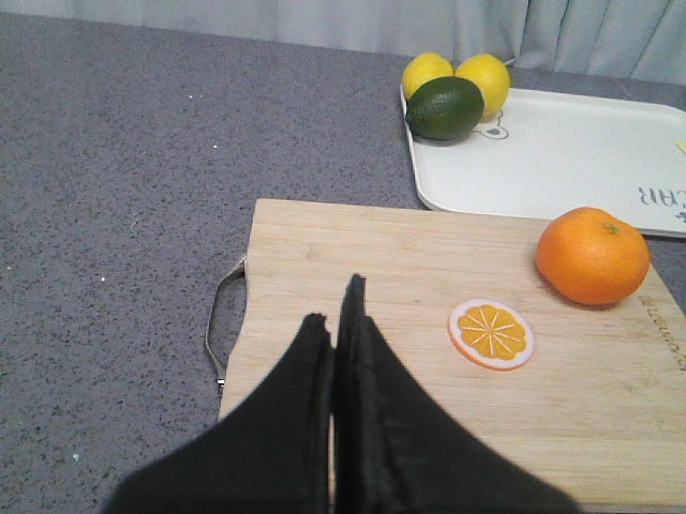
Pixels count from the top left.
Prompt: Tell me how far into the scene the metal handle at x=219, y=321 sits, measured from the camera. I need it in mm.
Response: Approximately 360 millimeters.

Prompt: Is it the spot at x=432, y=260 or the spot at x=116, y=110 that's closer to the camera?
Response: Going with the spot at x=432, y=260.

Prompt: Find the distance between the spot at x=269, y=35 and the metal handle at x=219, y=321. I need it in mm.
Response: Straight line: 495 millimeters.

Prompt: how far away is the spot at x=386, y=359 from the camera in this shot
I need it in mm.
Response: Looks like 98 millimeters.

